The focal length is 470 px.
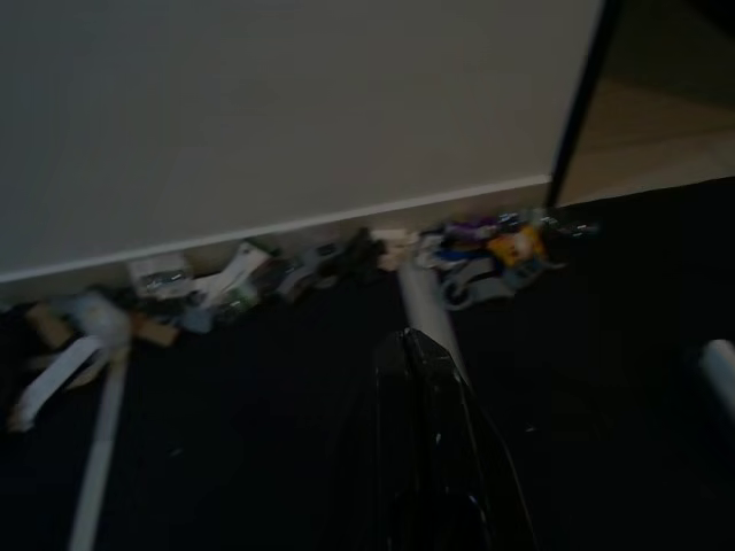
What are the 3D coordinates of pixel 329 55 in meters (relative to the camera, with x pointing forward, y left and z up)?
(0.452, 0.041, 0.211)

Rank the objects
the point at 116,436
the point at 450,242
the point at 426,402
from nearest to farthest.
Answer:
the point at 426,402, the point at 116,436, the point at 450,242

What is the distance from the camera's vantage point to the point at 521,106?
537 millimetres

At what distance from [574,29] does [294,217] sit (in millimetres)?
376

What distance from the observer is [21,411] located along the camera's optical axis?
519 mm

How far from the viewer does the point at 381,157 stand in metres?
0.555

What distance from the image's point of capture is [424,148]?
0.556 m

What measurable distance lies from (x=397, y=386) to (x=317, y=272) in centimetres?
52.6

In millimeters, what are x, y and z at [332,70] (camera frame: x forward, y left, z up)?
(464, 39, 201)

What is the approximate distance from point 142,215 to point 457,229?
388 mm

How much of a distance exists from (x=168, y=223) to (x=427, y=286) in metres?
0.330

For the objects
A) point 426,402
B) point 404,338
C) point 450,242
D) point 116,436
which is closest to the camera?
point 426,402

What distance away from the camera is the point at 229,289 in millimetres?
587

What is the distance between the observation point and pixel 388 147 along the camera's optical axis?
545 millimetres

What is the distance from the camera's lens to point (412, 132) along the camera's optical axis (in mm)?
536

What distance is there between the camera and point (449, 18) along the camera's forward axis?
445 mm

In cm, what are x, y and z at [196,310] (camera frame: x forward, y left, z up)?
(58.2, 21.7, -4.6)

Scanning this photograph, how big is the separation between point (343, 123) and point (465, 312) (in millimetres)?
261

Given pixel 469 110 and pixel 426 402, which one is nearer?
pixel 426 402

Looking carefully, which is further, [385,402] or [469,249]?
[469,249]

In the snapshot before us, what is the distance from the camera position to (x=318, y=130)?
0.513 metres

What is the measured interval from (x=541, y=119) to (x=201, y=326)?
48.0 cm
